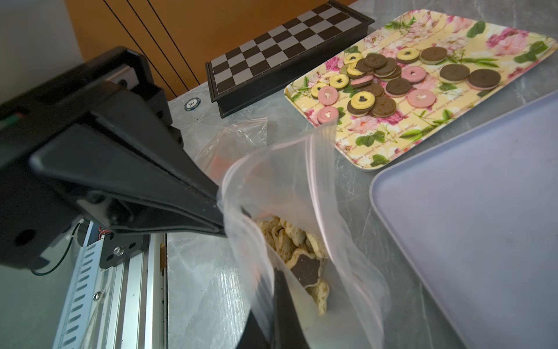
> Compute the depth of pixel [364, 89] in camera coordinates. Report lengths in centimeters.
Looks like 29.0cm.
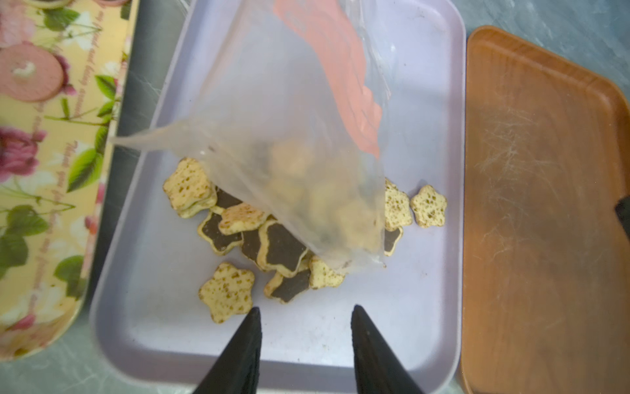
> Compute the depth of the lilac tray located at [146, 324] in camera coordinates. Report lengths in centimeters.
Looks like 12.2cm.
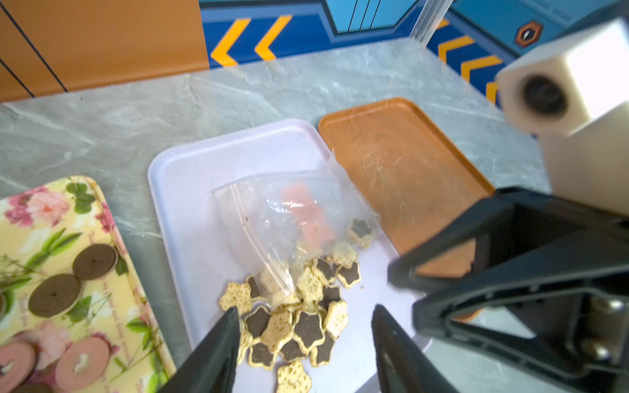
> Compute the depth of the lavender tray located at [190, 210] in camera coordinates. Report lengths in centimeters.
Looks like 24.4cm.
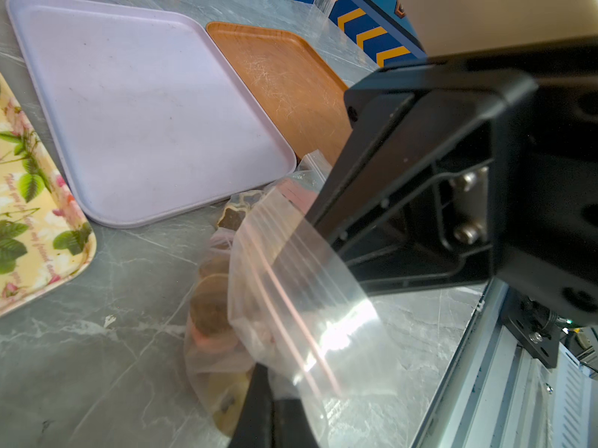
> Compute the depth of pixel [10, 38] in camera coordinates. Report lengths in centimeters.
Looks like 22.1cm.
